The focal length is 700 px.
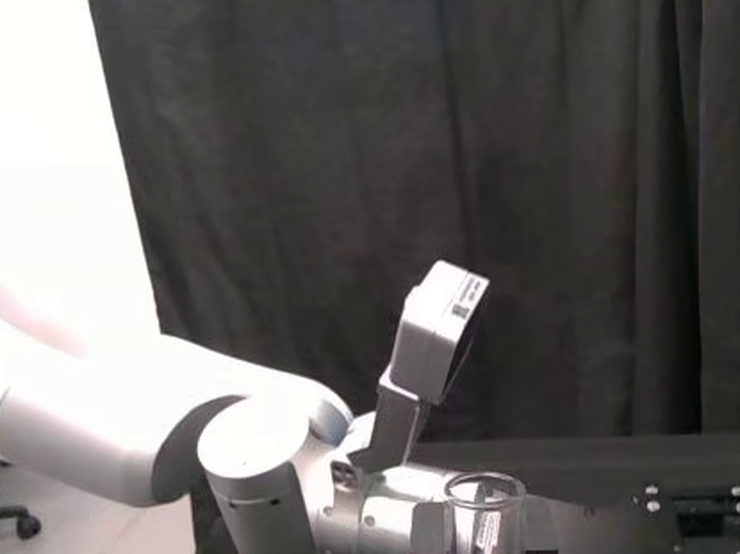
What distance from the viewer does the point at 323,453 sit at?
1.214 feet

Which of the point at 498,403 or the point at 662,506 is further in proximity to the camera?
the point at 498,403

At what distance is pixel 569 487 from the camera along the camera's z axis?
0.604 metres

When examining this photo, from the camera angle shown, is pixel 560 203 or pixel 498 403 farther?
pixel 498 403

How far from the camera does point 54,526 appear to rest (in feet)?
6.624

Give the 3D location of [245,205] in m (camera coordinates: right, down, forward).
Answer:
(-0.228, -0.132, 1.327)

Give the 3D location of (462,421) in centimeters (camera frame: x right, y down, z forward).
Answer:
(16.8, 26.1, 125.8)

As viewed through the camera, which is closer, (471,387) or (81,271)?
(471,387)

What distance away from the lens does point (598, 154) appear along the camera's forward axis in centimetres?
103.9

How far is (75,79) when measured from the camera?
2077mm

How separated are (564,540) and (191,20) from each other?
1204 mm

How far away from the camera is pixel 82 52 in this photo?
205.0 cm

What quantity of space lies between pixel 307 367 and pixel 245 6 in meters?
0.662

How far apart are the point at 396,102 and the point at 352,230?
0.238 meters

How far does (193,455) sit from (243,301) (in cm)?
96.8

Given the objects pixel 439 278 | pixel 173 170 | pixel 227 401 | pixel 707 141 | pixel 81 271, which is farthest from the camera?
pixel 81 271

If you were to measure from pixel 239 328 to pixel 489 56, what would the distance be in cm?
69.1

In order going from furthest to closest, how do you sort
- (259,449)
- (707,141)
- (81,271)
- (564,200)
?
(81,271) → (564,200) → (707,141) → (259,449)

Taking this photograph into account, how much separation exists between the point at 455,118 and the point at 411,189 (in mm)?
143

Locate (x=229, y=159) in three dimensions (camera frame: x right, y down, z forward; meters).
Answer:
(-0.256, -0.216, 1.319)

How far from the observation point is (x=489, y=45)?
1.103 metres

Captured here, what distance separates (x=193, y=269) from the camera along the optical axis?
1.396 metres

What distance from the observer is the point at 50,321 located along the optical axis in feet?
7.575
